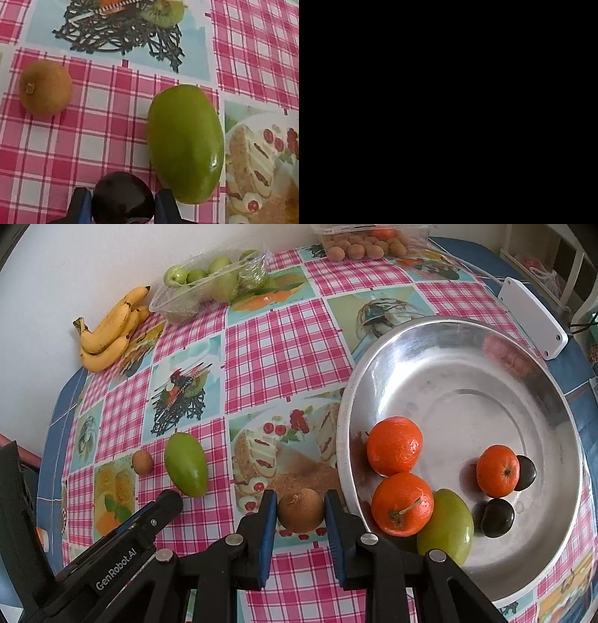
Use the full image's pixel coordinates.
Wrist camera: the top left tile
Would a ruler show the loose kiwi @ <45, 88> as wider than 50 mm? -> No.
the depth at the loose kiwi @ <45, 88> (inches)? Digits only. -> 4.8
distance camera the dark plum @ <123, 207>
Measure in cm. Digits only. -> 11.6
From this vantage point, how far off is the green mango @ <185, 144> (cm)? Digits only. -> 12.4
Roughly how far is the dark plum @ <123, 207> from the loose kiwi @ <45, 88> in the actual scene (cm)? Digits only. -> 5.9
